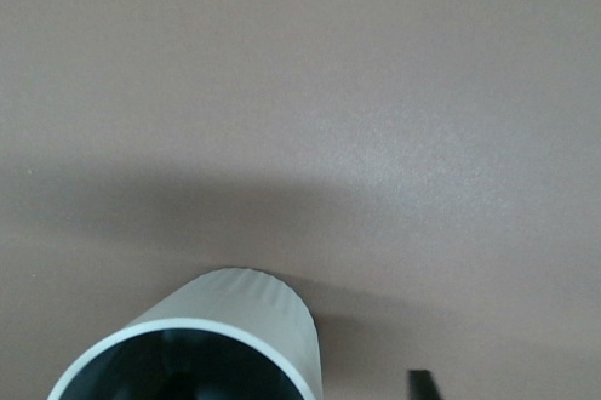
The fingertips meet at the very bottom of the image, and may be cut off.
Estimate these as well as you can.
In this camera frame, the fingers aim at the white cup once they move up.
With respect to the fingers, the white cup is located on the left.
